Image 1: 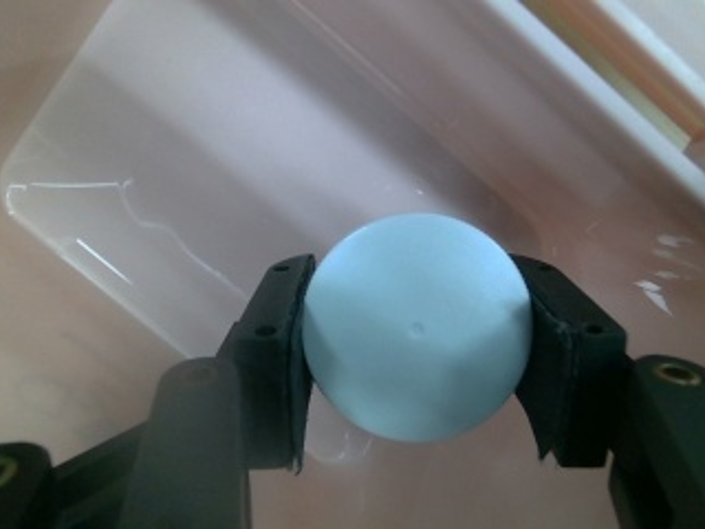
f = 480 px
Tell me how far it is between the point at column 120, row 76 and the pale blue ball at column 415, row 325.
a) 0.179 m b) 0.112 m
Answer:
a) 0.179 m
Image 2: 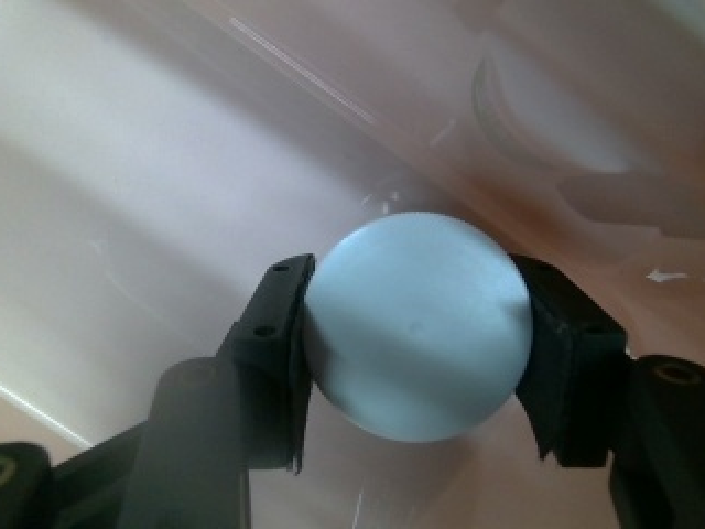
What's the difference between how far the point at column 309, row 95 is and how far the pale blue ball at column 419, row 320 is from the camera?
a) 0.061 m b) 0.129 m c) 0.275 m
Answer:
a) 0.061 m
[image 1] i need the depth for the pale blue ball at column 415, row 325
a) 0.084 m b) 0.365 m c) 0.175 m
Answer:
a) 0.084 m
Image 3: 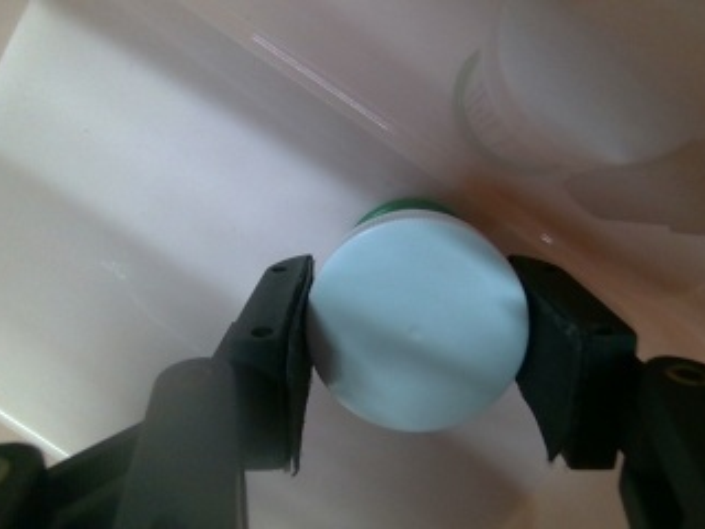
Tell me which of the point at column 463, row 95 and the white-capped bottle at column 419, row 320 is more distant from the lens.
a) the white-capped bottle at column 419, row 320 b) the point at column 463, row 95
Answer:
b) the point at column 463, row 95
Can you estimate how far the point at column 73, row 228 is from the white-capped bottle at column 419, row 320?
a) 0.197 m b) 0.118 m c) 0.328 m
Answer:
b) 0.118 m
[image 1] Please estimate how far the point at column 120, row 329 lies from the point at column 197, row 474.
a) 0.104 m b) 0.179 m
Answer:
b) 0.179 m
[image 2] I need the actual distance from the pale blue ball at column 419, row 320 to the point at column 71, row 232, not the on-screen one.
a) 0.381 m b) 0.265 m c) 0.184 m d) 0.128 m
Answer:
d) 0.128 m
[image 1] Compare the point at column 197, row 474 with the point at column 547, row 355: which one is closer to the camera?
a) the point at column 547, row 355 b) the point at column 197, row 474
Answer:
b) the point at column 197, row 474
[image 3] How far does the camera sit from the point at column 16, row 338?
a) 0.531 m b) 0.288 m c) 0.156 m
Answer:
c) 0.156 m
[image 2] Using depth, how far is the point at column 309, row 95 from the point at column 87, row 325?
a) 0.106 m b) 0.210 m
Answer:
a) 0.106 m
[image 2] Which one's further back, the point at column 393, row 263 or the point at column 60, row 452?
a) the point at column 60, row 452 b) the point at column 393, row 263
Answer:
a) the point at column 60, row 452
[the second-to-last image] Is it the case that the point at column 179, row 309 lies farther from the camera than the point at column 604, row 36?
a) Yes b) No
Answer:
a) Yes
